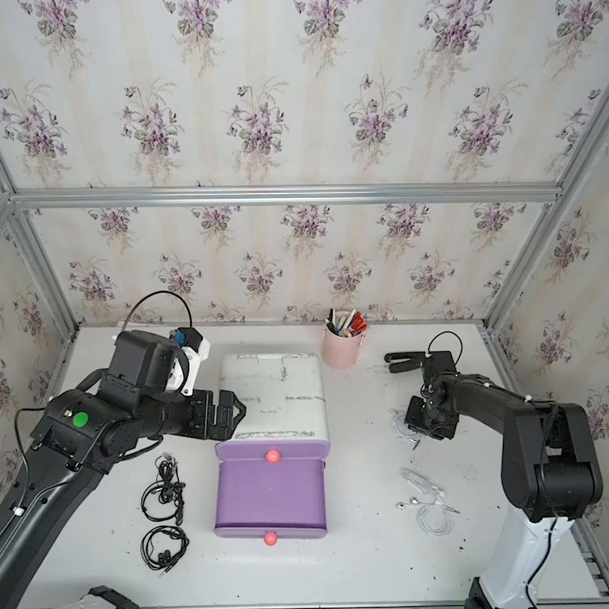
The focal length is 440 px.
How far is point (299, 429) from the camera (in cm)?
75.6
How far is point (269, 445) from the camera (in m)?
0.755
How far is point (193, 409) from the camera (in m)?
0.588
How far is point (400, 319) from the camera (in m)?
1.277
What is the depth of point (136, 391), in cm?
47.7
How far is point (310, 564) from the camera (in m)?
0.835
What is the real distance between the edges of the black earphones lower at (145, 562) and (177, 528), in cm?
8.0
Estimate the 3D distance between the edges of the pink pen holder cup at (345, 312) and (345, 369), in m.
0.145
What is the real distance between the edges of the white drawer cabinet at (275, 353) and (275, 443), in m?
0.181
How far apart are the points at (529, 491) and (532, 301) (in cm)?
76.5
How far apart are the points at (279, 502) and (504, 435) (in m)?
0.422
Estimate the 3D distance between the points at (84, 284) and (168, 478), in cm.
57.5
